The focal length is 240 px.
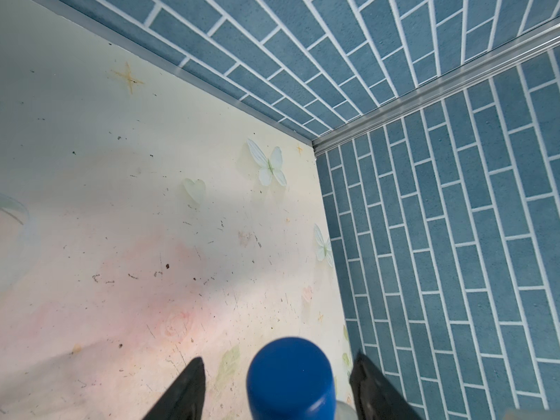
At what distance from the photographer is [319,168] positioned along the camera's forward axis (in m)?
0.726

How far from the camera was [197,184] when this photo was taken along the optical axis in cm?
32.5

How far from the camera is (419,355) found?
0.538 meters

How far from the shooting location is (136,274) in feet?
0.776

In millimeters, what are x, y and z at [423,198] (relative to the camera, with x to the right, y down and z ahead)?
(337, -21, 558)

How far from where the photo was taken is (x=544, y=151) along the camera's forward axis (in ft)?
1.473

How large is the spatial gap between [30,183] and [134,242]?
8.9 centimetres

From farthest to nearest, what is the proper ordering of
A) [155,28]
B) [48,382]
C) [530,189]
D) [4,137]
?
[530,189]
[155,28]
[4,137]
[48,382]

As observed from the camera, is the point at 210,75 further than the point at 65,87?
Yes

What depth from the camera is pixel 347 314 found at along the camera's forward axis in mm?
649

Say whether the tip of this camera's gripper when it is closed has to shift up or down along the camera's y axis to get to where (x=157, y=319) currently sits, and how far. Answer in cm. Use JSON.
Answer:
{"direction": "down", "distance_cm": 5.0}

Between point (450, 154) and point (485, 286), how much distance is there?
27.1 cm

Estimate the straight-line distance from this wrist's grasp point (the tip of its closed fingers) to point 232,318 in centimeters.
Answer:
24.9

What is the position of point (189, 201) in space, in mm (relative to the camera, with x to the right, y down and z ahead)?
(-119, -9, 308)

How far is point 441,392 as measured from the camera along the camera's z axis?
1.662 feet

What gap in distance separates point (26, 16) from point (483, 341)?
81.3cm

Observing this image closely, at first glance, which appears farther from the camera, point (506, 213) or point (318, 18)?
point (506, 213)

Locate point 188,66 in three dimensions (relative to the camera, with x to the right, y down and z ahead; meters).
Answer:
(-0.142, -0.205, 0.379)

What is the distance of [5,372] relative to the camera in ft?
0.507

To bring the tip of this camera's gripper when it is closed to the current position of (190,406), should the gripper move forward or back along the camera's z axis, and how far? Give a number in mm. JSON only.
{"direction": "back", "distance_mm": 22}

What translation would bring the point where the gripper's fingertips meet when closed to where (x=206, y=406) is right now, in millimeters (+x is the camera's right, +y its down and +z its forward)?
(-24, 7, -11)

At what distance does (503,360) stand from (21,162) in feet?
2.548

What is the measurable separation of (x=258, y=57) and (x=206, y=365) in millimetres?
415

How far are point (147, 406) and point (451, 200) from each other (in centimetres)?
62.7

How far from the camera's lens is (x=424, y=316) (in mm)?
539

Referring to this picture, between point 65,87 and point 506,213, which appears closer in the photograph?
point 65,87

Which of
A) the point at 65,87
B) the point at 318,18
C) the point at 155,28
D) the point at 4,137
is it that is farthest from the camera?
the point at 318,18
